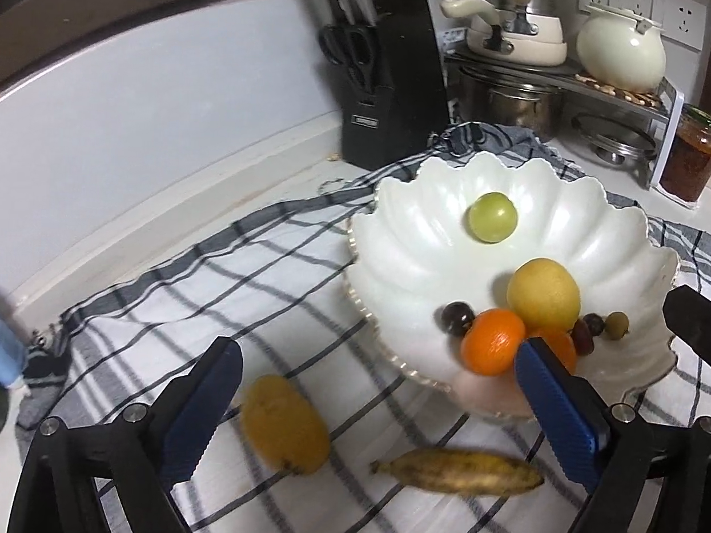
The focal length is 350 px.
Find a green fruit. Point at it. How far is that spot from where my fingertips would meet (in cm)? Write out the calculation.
Where the fingertips would meet: pixel (378, 333), depth ≈ 13.1 cm
Green fruit: pixel (491, 217), depth ≈ 31.9 cm
Ahead = object depth − fingertip depth = 31.9 − 13.1 = 18.8 cm
Right of the fingertips ≈ 10.7 cm
Down from the fingertips ≈ -5.8 cm
Straight-line distance = √(ahead² + right² + down²) = √(18.8² + 10.7² + (-5.8)²) = 22.4 cm
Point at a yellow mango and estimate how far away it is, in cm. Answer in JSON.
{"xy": [284, 424], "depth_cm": 18.5}
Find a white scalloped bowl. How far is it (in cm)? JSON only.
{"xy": [600, 220], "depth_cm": 30.8}
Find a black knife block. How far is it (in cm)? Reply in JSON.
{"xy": [392, 83], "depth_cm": 39.0}
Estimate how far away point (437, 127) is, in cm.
50.0
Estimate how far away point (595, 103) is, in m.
0.551
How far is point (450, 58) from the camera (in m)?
0.522
